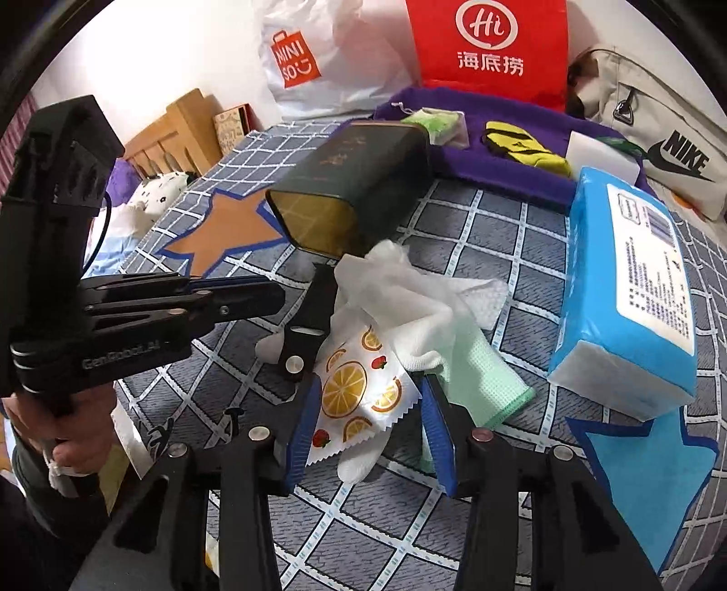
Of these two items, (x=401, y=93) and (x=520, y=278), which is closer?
(x=520, y=278)

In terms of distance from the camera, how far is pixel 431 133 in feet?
0.76

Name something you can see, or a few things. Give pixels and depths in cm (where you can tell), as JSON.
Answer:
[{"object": "fruit-printed packet", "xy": [359, 395], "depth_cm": 12.1}, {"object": "strap", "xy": [314, 313], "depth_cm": 17.0}, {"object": "blue tissue pack", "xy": [631, 296]}, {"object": "green cloth", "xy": [486, 382], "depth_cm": 13.0}, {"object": "white crumpled cloth", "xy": [400, 300], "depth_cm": 13.7}]

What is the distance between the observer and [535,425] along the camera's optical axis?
12.1cm

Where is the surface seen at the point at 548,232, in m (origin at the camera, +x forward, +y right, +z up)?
(0.185, 0.144, 0.063)

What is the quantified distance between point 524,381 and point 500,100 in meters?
0.38

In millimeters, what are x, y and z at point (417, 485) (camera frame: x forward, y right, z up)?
(119, 24, -88)

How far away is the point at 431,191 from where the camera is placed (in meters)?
0.23

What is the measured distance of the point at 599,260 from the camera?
10.4 centimetres

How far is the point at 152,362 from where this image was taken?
7.3 centimetres

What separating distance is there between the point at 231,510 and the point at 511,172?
0.861 feet

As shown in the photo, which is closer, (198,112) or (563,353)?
(563,353)

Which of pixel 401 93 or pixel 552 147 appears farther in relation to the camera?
pixel 401 93

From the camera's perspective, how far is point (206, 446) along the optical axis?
0.466 feet

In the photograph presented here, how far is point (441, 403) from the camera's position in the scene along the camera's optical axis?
0.09 metres

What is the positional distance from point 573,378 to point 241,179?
40.8cm

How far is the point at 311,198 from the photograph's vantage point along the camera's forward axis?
16.0 centimetres

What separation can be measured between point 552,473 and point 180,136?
1098mm
